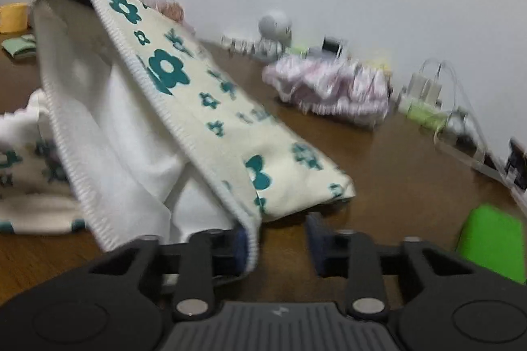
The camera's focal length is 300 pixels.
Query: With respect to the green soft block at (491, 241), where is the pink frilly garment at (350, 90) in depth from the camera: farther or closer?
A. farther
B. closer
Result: A
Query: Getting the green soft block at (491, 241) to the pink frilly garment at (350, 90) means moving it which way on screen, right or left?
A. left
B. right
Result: A
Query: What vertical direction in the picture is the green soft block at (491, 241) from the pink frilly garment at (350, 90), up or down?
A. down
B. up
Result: A
